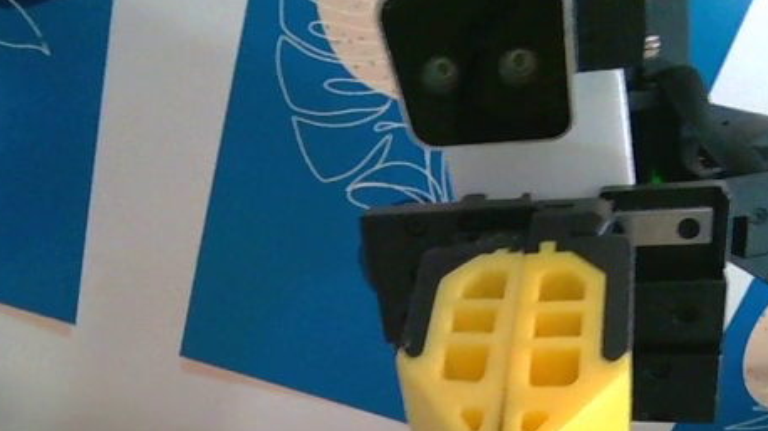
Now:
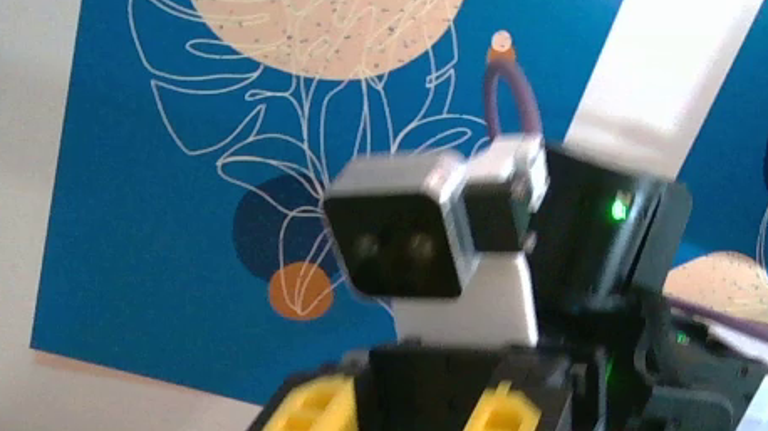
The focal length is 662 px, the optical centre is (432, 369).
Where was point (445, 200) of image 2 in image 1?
moved
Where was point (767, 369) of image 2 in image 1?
moved
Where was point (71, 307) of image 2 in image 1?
[215, 320]
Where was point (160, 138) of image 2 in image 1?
[298, 168]
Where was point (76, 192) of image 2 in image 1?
[224, 217]
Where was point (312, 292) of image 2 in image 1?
hidden
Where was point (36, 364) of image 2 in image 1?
[182, 370]
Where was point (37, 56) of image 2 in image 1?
[199, 100]
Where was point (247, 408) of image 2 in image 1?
[366, 416]
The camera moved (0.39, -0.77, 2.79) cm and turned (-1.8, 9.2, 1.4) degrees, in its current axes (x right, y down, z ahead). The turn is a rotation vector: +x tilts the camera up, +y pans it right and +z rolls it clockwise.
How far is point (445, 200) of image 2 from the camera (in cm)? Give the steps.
Match in image 1: it moved, so can't triangulate
Estimated depth: about 18.7 cm
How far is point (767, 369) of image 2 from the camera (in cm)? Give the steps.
Match in image 1: it moved, so can't triangulate
Estimated depth: about 32.0 cm
